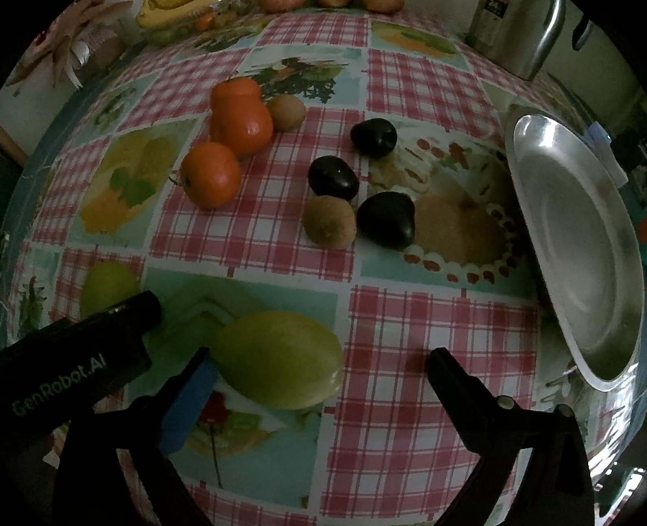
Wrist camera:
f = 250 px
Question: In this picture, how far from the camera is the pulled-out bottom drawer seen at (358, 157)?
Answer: I'd need a view that shows the pulled-out bottom drawer, and this one doesn't.

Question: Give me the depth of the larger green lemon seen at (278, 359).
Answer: That's 8 centimetres.

